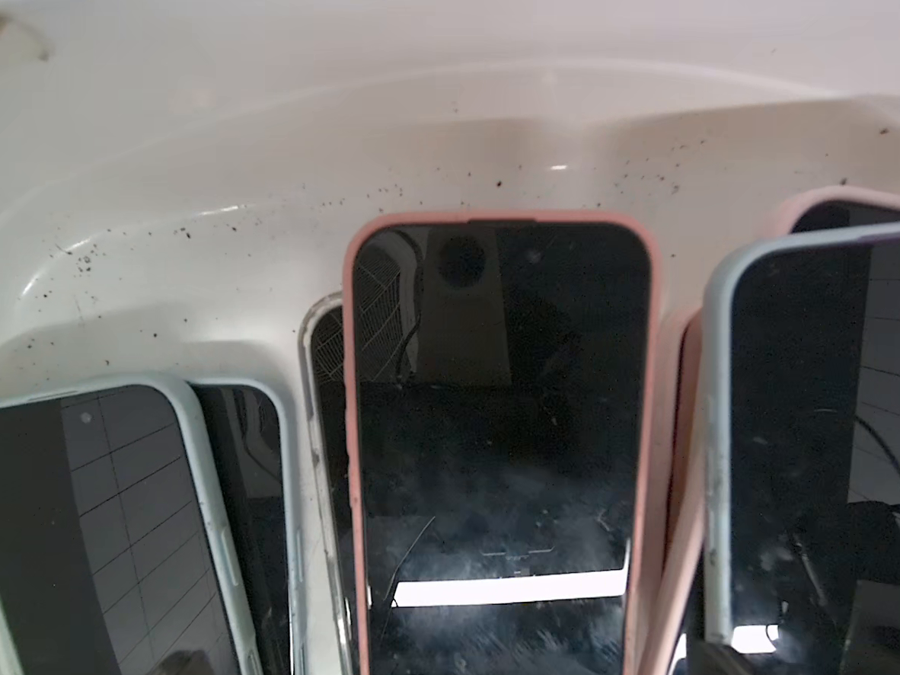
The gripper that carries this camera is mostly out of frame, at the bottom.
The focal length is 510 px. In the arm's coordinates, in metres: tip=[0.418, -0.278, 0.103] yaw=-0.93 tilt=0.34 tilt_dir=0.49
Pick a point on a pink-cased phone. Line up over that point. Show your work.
Pink-cased phone: pixel (499, 496)
Going straight down, the gripper lands at: (423, 560)
Gap right in the picture ≈ 0.019 m
Gap up in the picture ≈ 0.017 m
Picture right, in the arm's axes = (cos(yaw), sin(yaw)) = (cos(-0.93), sin(-0.93)) = (0.598, -0.802)
Picture up, in the arm's axes = (-sin(yaw), cos(yaw)) = (0.802, 0.598)
Move = gap right * picture right + gap up * picture up = 0.019 * (0.598, -0.802) + 0.017 * (0.802, 0.598) = (0.025, -0.005) m
Target = tip + move = (0.418, -0.278) + (0.025, -0.005) = (0.443, -0.283) m
Distance to move = sqrt(0.025^2 + (-0.005)^2) = 0.025 m
Lined up before the move (within 0.02 m)? 0.025 >= 0.02, so no
